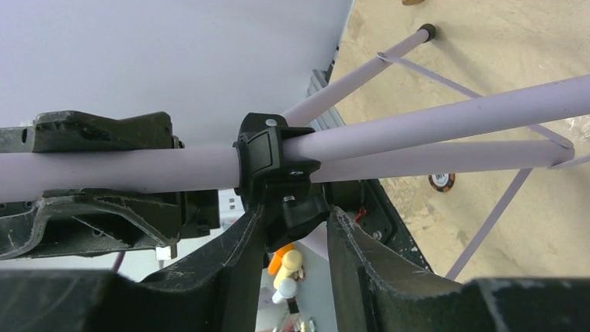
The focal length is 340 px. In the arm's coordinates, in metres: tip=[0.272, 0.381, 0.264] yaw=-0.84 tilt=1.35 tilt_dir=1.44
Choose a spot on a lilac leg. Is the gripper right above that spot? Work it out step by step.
Lilac leg: at (582, 95)
Going straight down, the gripper lands: right of the picture
Error right in the picture: about 0.063 m, after correcting for the viewing angle (in raw pixels, the point is left of the landing spot)
Error up in the picture: about 0.052 m
Picture right, in the arm's axes = (cos(yaw), sin(yaw)) = (cos(-0.84), sin(-0.84)) = (0.667, -0.745)
Picture up, in the arm's axes = (-sin(yaw), cos(yaw)) = (0.745, 0.667)
Move = error right * picture right + error up * picture up = 0.063 * (0.667, -0.745) + 0.052 * (0.745, 0.667) = (0.081, -0.012) m
New position = tip + move = (0.272, 0.381) + (0.081, -0.012) = (0.353, 0.369) m
Distance to move = sqrt(0.081^2 + (-0.012)^2) = 0.082 m
Lined up (within 0.02 m)? 0.082 >= 0.02, so no
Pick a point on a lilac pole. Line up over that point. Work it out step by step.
Lilac pole: at (483, 156)
Going straight down, the gripper lands: right of the picture
Error right in the picture: about -0.003 m
Error up in the picture: about 0.035 m
Picture right, in the arm's axes = (cos(yaw), sin(yaw)) = (cos(-0.84), sin(-0.84)) = (0.667, -0.745)
Picture up, in the arm's axes = (-sin(yaw), cos(yaw)) = (0.745, 0.667)
Move = error right * picture right + error up * picture up = -0.003 * (0.667, -0.745) + 0.035 * (0.745, 0.667) = (0.024, 0.026) m
New position = tip + move = (0.272, 0.381) + (0.024, 0.026) = (0.296, 0.407) m
Distance to move = sqrt(0.024^2 + 0.026^2) = 0.035 m
Already lined up (within 0.02 m)? 0.035 >= 0.02, so no
